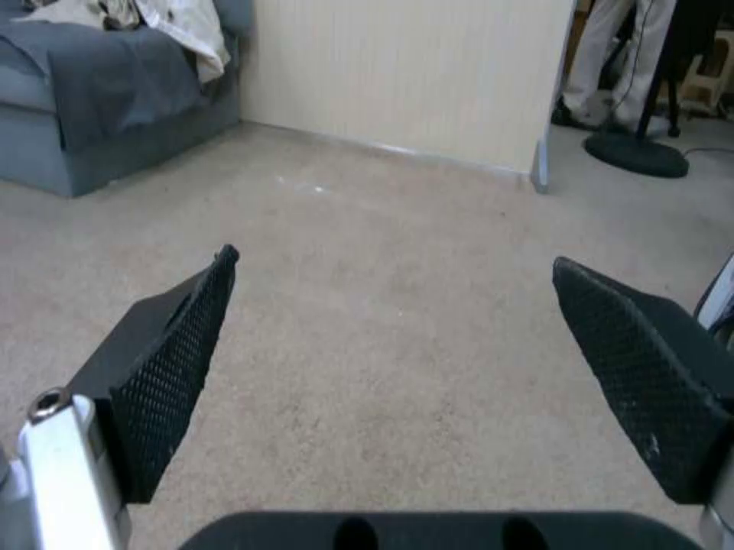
- Find the depth of the spot at (409,221). I need it in inches. Roughly is fine.
= 38
- Is the camera closer to the spot at (399,228) than to the spot at (486,464)? Reply YES or NO.
= NO
- The spot at (398,86) is less than 90 in from camera, true? Reply YES or NO.
= YES
- Depth to the spot at (623,464), please. I need it in inches. Roughly is fine.
= 18
- how far away is the spot at (54,273) from the camera in this shot
I need it in inches. Roughly is fine.
= 27
- If I'm looking through this camera, how far away is the spot at (480,116) (inches)? Roughly is fine.
= 48
